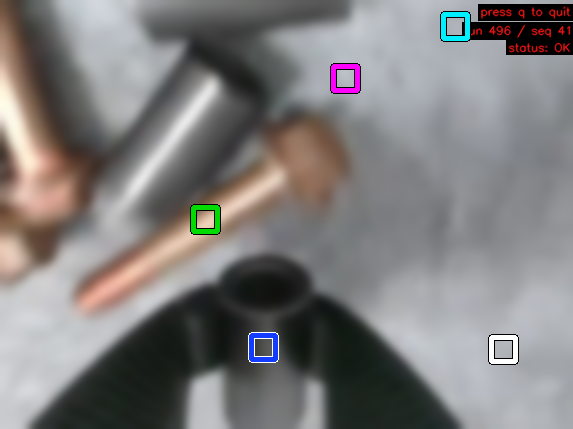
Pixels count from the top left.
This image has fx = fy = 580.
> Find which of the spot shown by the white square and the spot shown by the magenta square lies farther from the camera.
The spot shown by the white square
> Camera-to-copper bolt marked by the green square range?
Approx. 12.2 centimeters
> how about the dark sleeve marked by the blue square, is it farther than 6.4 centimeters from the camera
Yep
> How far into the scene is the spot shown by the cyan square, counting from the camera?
Approx. 10.8 centimeters
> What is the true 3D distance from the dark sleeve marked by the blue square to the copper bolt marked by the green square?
Approx. 2.9 centimeters
